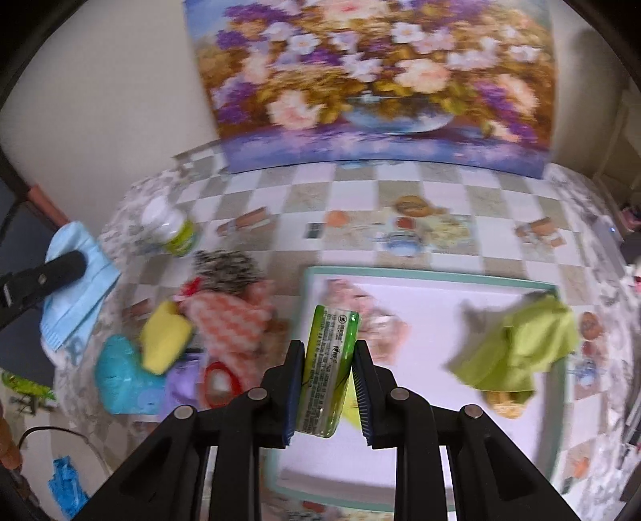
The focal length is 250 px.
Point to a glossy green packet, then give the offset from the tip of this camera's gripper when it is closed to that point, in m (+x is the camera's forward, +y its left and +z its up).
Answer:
(327,369), offset (-0.022, 0.000, -0.003)

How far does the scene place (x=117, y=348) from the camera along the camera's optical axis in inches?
7.88

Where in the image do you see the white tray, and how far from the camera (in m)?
(421, 277), 0.238 m

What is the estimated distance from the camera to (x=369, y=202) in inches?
12.62

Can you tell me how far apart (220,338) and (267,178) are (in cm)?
29.1

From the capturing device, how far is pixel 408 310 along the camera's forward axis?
0.24m

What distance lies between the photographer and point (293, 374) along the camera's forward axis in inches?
3.67

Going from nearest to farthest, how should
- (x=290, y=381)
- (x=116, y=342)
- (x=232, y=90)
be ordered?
(x=290, y=381) < (x=116, y=342) < (x=232, y=90)

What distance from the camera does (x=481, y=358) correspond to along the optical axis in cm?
18.8

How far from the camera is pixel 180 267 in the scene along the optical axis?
13.61 inches

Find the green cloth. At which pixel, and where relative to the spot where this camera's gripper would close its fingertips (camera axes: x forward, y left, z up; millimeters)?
(521,353), offset (44, -188, -32)

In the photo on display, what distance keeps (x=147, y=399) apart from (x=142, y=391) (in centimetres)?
1.9

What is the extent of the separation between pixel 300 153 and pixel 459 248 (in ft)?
0.95

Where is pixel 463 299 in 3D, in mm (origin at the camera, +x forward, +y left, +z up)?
(237, -151, -19)

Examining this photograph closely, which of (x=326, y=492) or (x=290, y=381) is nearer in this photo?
(x=290, y=381)

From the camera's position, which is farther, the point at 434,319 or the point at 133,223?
the point at 133,223

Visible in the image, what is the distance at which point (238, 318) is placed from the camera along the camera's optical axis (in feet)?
0.76

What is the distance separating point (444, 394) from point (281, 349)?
17.6 centimetres

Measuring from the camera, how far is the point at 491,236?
26.2 cm

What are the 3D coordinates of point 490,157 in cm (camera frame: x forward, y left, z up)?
(29.6, -27.0, 20.4)
